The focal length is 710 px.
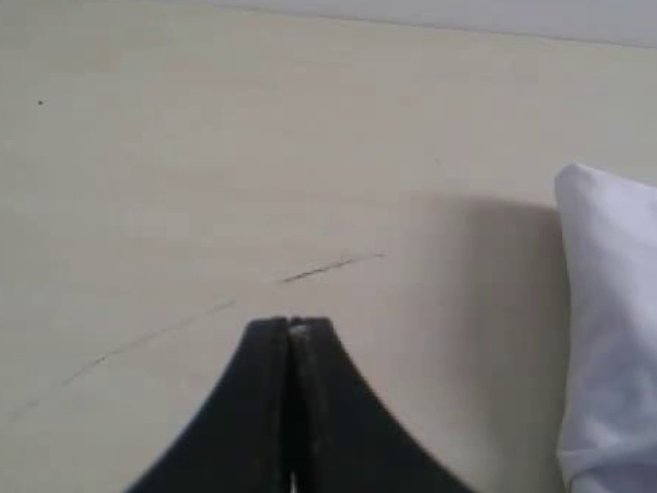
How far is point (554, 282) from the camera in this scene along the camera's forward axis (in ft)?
1.350

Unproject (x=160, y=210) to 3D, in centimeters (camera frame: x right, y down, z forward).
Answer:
(-9.9, -2.1, 41.9)

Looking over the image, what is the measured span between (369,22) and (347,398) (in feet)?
1.968

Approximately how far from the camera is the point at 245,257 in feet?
1.308

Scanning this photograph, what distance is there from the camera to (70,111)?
487 millimetres

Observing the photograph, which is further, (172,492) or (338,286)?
(338,286)

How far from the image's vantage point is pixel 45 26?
0.579m

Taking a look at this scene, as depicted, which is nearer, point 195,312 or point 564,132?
point 195,312

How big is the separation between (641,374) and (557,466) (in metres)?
0.055

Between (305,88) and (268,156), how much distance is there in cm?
9.9

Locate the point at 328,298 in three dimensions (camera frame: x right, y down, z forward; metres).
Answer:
(0.000, 0.027, 0.382)

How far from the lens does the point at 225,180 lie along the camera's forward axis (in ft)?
1.474

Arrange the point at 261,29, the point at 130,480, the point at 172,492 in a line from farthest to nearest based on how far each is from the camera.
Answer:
the point at 261,29
the point at 130,480
the point at 172,492

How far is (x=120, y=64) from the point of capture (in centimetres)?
54.4

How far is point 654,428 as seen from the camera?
1.036 feet

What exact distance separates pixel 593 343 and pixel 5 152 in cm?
35.7

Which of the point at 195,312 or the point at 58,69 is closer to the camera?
the point at 195,312

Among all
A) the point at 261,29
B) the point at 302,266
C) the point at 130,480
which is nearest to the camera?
the point at 130,480

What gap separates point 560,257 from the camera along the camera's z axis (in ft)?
1.405

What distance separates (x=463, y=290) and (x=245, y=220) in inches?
5.12

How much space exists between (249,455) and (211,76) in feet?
1.636

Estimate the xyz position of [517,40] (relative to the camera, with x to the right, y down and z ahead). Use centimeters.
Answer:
(17.1, -18.7, 65.2)

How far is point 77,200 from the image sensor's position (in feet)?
1.368
